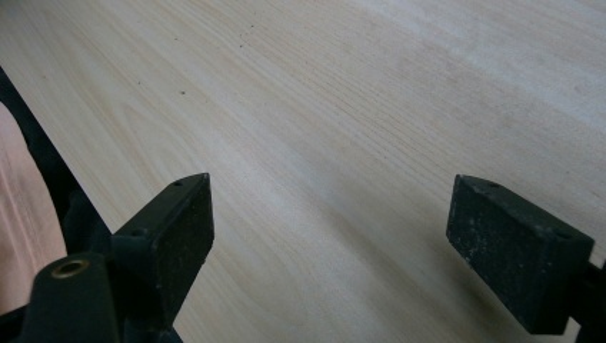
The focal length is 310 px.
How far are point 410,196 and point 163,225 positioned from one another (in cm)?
9.4

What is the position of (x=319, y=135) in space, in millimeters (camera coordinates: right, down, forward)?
(8, -17, 146)

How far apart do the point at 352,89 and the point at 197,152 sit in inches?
3.63

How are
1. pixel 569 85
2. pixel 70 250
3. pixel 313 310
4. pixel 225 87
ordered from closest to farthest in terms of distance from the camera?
1. pixel 569 85
2. pixel 313 310
3. pixel 225 87
4. pixel 70 250

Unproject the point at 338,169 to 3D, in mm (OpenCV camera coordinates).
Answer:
(16, -1, 140)

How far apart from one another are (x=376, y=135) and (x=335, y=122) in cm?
2.0

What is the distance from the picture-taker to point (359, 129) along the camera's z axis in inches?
5.43

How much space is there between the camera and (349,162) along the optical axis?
13.8cm

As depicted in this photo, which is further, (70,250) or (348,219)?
(70,250)

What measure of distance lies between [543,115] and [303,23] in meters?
0.111

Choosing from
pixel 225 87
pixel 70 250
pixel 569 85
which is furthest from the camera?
pixel 70 250

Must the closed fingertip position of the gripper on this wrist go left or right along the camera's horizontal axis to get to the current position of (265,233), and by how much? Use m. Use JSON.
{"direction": "left", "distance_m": 0.027}

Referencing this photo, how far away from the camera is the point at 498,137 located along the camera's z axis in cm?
11.5

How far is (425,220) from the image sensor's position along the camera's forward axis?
0.403 feet

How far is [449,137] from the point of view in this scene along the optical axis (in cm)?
12.2

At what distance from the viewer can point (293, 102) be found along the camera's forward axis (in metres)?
0.153

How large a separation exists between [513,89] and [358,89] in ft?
0.196

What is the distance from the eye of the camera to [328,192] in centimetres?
14.1

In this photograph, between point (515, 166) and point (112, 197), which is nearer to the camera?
point (515, 166)

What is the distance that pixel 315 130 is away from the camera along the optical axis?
147mm

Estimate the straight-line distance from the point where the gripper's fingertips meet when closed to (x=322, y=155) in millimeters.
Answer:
34

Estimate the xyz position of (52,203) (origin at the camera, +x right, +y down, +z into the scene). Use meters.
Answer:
(-0.191, 0.025, 0.235)

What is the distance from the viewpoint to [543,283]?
6.4 centimetres

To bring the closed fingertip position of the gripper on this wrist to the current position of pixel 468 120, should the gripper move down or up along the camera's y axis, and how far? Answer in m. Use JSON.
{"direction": "up", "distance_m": 0.026}

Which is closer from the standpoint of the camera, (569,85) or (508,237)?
(508,237)

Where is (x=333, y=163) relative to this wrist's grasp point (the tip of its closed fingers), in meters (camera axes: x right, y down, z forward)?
(0.005, -0.010, 0.029)

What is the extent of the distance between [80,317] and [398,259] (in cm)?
10.7
